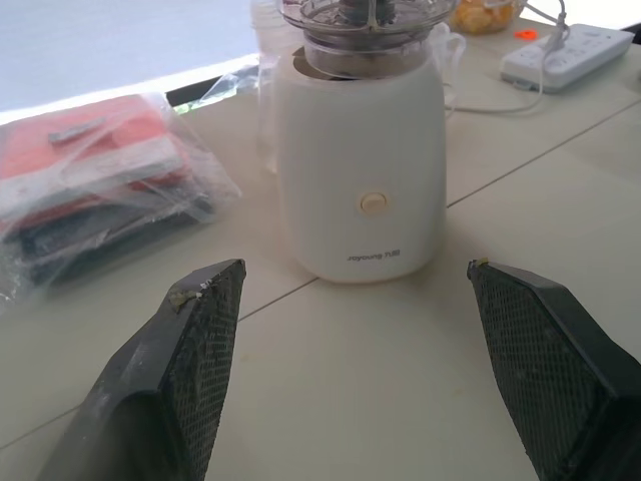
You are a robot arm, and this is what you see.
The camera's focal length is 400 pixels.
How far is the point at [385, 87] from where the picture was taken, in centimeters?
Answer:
21.7 centimeters.
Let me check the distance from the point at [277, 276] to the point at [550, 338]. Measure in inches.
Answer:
10.5 inches.
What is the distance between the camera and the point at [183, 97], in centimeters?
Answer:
71.6 centimeters.
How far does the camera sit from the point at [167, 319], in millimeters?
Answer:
68 millimeters.
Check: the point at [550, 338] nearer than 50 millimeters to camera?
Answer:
No.
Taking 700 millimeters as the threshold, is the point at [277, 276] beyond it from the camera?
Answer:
No.
